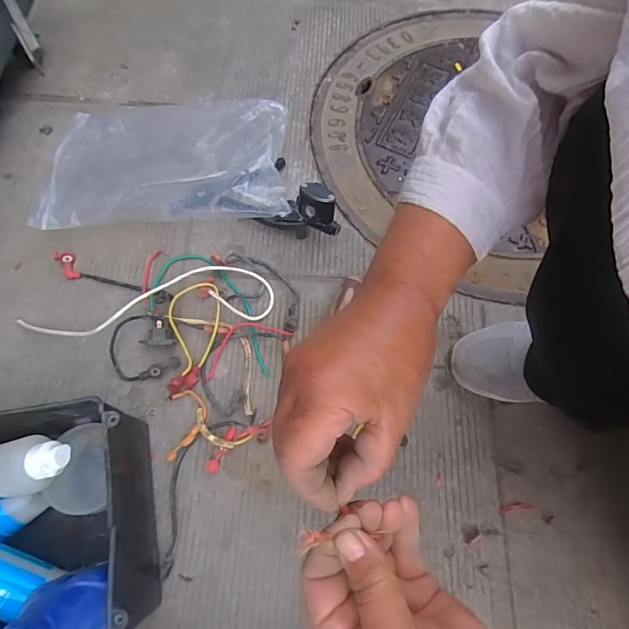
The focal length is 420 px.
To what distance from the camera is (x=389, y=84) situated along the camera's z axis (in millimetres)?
728

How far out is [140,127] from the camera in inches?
24.52

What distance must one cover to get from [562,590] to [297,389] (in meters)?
0.43

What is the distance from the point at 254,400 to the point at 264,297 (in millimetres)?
136

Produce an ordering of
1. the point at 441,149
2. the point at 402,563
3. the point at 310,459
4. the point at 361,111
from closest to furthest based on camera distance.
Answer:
the point at 310,459 → the point at 402,563 → the point at 441,149 → the point at 361,111

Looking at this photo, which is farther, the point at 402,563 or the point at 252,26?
the point at 252,26

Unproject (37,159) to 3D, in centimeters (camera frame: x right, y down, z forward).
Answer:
(-41.6, -23.3, 63.4)

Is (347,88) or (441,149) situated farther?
(347,88)

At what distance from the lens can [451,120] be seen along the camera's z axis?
257 millimetres

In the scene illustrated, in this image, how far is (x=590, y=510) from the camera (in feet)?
1.53

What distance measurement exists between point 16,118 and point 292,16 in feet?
1.68

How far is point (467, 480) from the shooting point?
1.559 ft

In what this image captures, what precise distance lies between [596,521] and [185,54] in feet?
2.94

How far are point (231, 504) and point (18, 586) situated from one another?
0.645 feet

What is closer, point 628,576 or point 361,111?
point 628,576

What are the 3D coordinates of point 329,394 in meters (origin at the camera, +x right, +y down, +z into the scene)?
(0.007, 0.037, 0.197)

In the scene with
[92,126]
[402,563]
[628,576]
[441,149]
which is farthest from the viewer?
[92,126]

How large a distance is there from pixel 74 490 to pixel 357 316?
1.139 ft

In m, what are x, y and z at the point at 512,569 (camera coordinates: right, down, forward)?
(0.209, 0.269, 0.445)

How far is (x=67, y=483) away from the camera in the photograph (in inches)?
15.81

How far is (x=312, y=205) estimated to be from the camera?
1.753 ft

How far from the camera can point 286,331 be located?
53.0 cm

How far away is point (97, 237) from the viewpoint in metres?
0.58
